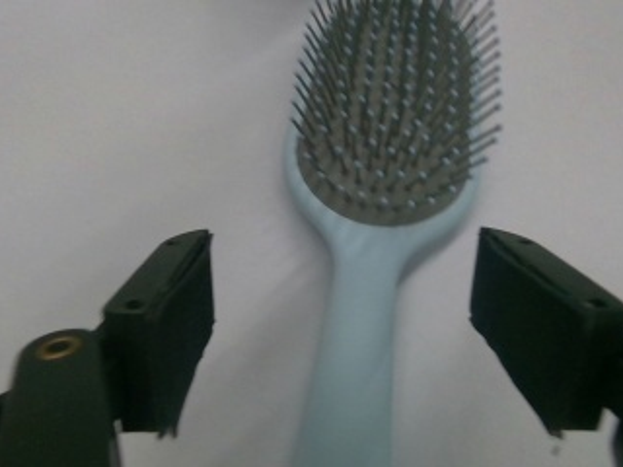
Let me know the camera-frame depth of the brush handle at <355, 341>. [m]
Maybe 0.137 m.

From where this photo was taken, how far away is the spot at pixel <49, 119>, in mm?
185 mm, roughly.

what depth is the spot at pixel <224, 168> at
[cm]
The spot at pixel <224, 168> sits about 17.4 cm away.

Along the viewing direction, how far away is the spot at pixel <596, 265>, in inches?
Maybe 6.1 in.

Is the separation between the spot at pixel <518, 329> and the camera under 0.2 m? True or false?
true

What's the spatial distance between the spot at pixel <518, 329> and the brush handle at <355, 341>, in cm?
6.2 cm or so.

